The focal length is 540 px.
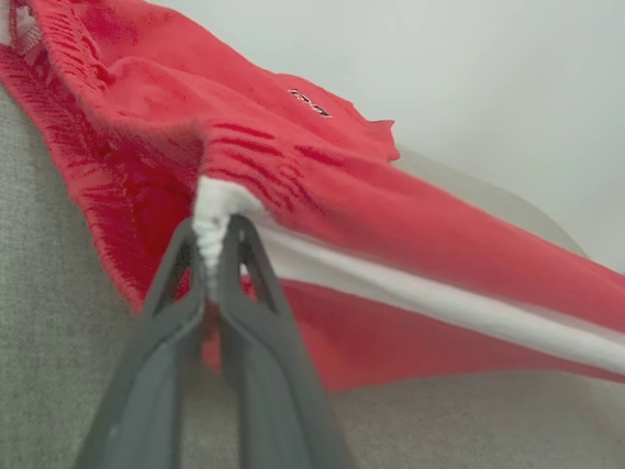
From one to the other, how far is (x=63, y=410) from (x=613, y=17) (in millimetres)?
769

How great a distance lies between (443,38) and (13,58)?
520mm

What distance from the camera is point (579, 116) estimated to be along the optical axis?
82.1 cm

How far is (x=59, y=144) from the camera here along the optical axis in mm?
168

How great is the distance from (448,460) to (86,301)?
0.498 ft

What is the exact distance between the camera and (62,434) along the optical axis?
11.9 cm

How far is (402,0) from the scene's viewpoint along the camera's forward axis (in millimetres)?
559

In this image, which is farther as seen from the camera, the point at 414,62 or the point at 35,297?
the point at 414,62

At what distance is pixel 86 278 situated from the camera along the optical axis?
151 millimetres

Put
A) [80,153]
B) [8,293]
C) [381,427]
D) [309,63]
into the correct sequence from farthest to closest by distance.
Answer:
[309,63] → [381,427] → [80,153] → [8,293]

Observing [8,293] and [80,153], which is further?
[80,153]

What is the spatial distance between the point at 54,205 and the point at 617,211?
3.728 ft

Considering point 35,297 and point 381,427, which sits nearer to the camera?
point 35,297

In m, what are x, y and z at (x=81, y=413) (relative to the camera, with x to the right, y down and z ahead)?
(-0.057, 0.045, 0.125)

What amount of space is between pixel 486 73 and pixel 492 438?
21.09 inches

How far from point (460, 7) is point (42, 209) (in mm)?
551

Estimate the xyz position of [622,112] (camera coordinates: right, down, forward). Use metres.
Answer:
(0.446, -0.179, 0.854)

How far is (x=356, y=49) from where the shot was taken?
58.1 centimetres

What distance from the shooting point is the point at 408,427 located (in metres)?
0.212

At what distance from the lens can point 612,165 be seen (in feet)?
3.142

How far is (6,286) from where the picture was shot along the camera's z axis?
0.131 metres

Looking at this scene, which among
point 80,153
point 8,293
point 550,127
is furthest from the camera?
point 550,127

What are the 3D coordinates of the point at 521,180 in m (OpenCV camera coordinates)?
(0.316, -0.084, 0.888)
